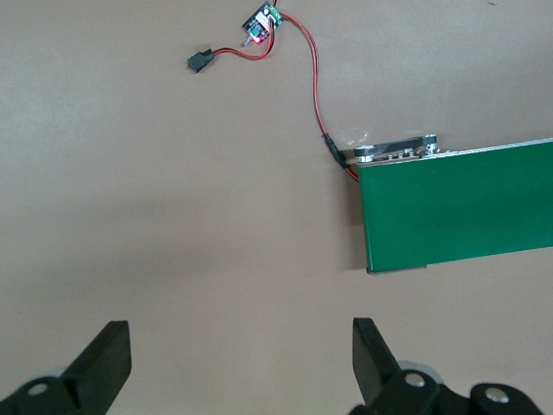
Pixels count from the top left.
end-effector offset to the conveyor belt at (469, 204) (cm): right 28 / up 1 / forward 35
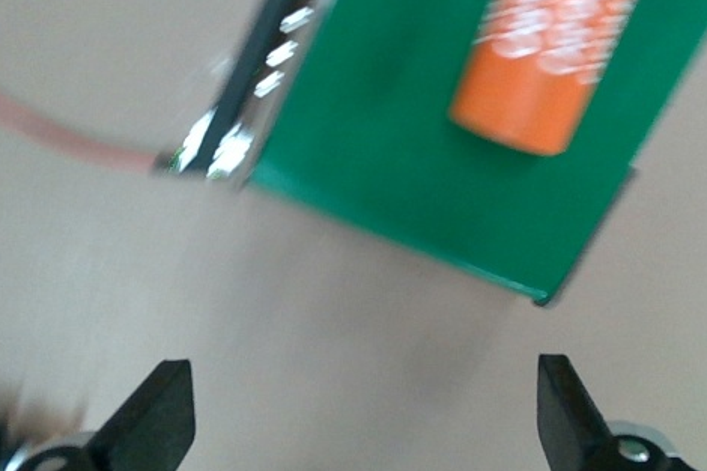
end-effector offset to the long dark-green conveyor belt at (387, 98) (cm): right 0 / up 8 / forward 8
